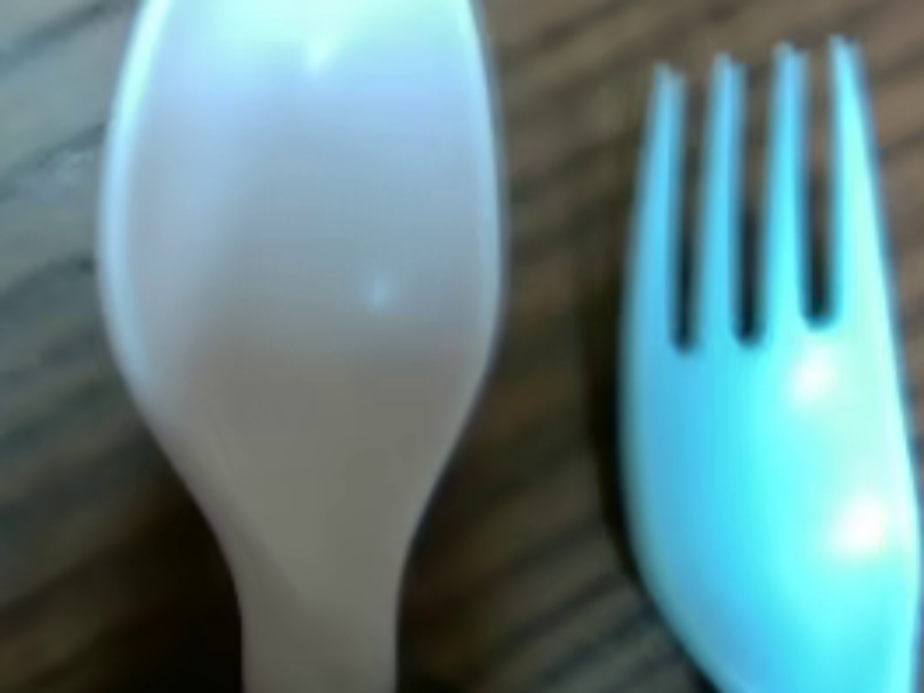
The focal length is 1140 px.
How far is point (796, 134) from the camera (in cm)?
10.0
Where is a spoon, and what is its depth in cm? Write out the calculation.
Location: (306, 159)
Edge pixels: (134, 393), (474, 393)
Apparent size = 474 − 134 = 340 px
Real size ≈ 2.7 cm
Distance = focal length × real size ÷ apparent size = 1140 × 2.7 ÷ 340 = 9.1 cm
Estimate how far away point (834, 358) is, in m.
0.095
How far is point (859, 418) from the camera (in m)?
0.095
